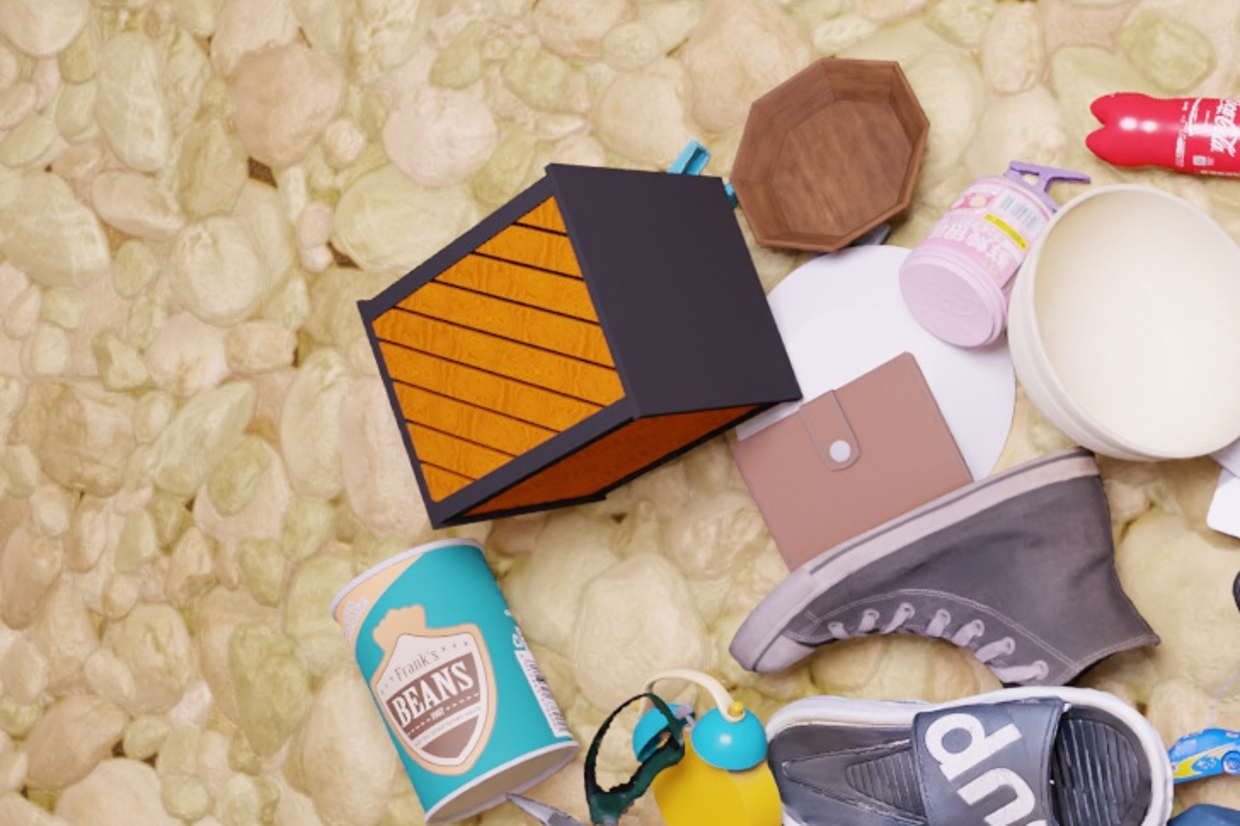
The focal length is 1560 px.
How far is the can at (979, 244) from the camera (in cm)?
87.5
